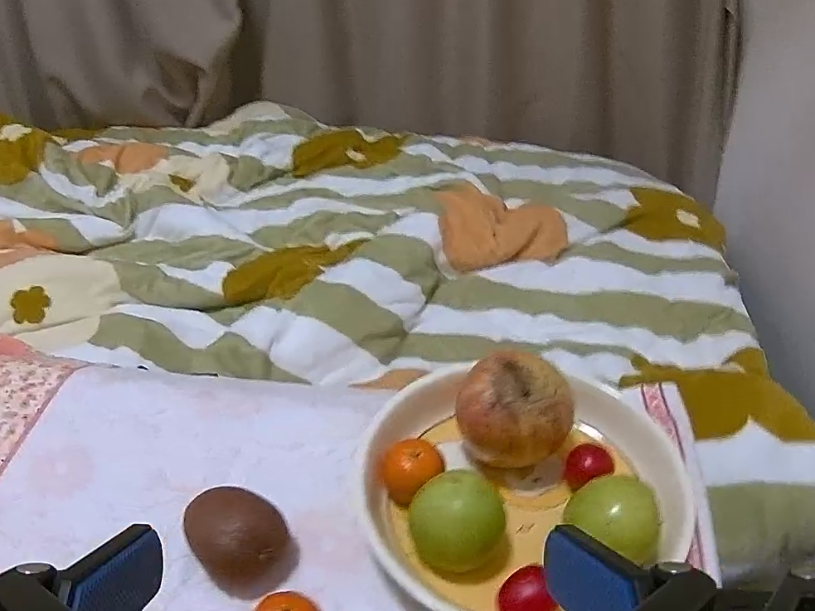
(1) If someone said the brownish apple seen at <512, 404> is to the right of the kiwi seen at <236, 531> in this photo, would they be right?
Solution: yes
(2) If this shot were printed on clear film and looked at from the front, would the brownish apple seen at <512, 404> appear on the right or left of the kiwi seen at <236, 531>?
Solution: right
(3) Scanning this photo from bottom to top, which do you reach first, the kiwi seen at <236, 531> or the brownish apple seen at <512, 404>?
Solution: the kiwi
